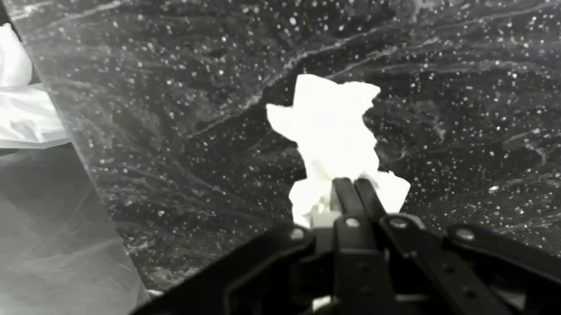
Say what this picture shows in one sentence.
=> A black gripper reaches toward a crumpled white paper- or tissue-like piece on a dark, speckled, veined surface, with more white material and a grey area at the left edge.
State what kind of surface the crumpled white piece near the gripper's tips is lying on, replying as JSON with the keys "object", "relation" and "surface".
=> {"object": "crumpled white piece", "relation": "on", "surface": "dark speckled stone-like surface with pale veins"}
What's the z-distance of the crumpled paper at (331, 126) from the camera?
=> Looks like 17.6 cm.
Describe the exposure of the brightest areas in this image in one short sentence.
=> The white areas are overexposed, with much of their detail washed out.
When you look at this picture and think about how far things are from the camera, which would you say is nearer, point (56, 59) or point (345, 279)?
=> Point (345, 279) is closest.
